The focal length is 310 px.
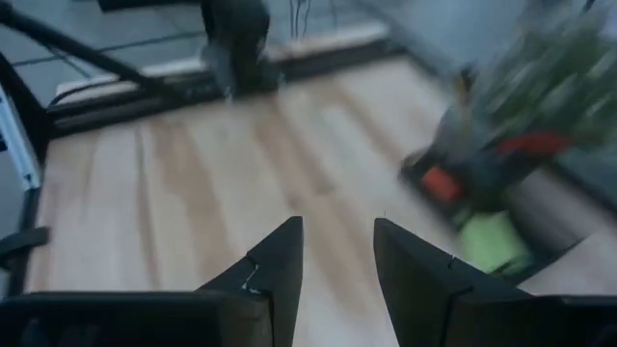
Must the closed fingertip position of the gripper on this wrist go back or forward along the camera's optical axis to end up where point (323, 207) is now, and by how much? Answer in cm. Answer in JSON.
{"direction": "forward", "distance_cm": 32.5}

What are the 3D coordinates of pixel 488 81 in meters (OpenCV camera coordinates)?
(0.227, -0.119, 0.394)

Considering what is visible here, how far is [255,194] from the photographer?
450 mm

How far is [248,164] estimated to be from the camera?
48.8cm

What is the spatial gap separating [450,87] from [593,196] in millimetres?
309

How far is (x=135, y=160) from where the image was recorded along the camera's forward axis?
1.614ft

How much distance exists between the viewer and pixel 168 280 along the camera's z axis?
1.188 feet

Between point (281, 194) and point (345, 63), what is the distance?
372 mm

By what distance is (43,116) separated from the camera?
1.644ft

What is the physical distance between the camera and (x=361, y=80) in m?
0.652

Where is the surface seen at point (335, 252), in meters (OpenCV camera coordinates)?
(0.032, 0.096, 0.390)

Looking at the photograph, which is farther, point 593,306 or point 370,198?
point 370,198

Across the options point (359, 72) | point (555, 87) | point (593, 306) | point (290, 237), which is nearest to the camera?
point (593, 306)

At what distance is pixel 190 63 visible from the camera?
2.232 feet

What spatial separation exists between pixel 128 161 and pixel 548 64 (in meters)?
0.578

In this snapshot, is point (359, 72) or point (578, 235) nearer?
point (578, 235)

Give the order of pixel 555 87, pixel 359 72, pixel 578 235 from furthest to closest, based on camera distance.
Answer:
1. pixel 359 72
2. pixel 578 235
3. pixel 555 87

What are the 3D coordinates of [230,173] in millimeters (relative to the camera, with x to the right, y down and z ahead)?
(-120, -2, 475)

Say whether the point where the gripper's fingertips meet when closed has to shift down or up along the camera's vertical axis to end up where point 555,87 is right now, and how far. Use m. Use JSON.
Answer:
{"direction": "up", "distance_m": 0.113}

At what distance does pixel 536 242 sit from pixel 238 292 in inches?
18.15

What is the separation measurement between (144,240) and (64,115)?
1.037 feet

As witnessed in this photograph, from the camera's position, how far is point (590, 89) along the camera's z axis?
12.71 inches

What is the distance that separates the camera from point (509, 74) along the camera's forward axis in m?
0.371

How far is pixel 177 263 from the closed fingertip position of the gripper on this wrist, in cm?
32.9

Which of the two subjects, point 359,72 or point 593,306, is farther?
point 359,72

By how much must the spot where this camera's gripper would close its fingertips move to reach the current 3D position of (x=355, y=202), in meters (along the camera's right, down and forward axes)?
(0.053, 0.020, 0.332)

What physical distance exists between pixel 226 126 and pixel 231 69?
12.1 cm
